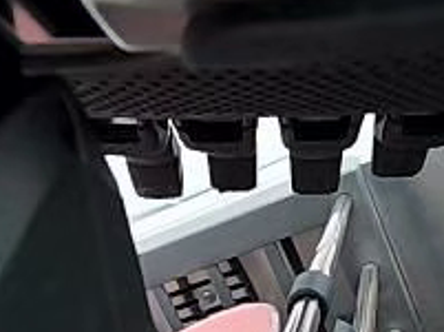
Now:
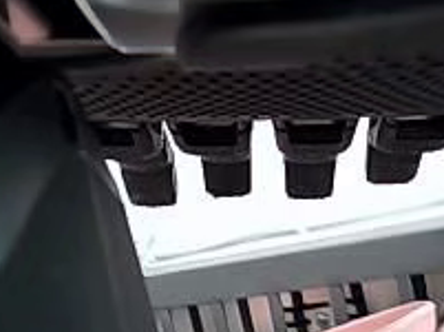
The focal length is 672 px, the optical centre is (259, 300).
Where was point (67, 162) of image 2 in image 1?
on the gripper
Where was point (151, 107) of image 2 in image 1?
on the gripper
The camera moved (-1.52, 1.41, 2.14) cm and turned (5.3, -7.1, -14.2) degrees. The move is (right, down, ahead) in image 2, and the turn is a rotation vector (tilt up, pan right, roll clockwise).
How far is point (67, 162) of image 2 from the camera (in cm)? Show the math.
Match in image 1: it moves with the camera, so can't triangulate
Estimated depth ~ 5.8 cm
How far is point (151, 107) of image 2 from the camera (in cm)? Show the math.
Match in image 1: it moves with the camera, so can't triangulate
Estimated depth ~ 8.0 cm
